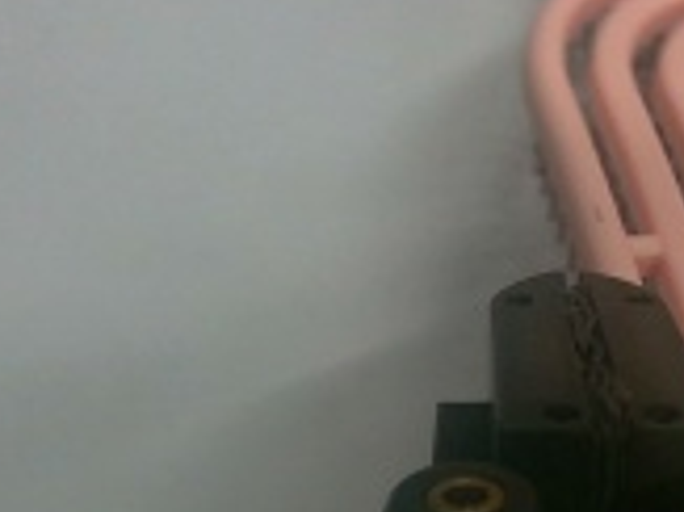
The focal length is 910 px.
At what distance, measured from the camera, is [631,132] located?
0.112m

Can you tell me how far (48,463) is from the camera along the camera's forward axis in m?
0.143

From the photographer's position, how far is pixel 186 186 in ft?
0.538

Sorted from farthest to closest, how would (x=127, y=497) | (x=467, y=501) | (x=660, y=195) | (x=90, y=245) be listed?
(x=90, y=245)
(x=127, y=497)
(x=660, y=195)
(x=467, y=501)

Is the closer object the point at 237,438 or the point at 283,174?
the point at 237,438

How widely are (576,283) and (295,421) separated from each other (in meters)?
0.056

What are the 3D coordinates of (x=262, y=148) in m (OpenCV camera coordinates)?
(-0.013, -0.018, 0.165)

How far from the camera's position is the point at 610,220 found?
0.106 metres

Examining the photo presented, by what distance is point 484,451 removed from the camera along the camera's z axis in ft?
0.277

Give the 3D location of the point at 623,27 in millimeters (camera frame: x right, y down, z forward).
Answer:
(40, -33, 128)

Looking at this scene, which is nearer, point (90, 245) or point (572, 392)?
point (572, 392)

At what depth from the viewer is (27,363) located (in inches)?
5.97

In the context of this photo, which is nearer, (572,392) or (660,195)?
(572,392)

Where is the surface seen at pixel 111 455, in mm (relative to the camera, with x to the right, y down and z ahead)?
(-34, 30, 142)

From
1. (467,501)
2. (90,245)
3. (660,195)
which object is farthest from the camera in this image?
(90,245)

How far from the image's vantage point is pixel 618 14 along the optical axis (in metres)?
0.131

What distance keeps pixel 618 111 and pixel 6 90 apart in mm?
115

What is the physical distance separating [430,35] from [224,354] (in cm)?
7.1

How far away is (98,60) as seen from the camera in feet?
0.588

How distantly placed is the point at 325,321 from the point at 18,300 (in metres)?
0.050

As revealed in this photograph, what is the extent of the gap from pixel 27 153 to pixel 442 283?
7.7 centimetres

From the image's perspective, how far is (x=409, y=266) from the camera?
0.151 m

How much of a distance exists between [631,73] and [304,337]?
0.211ft
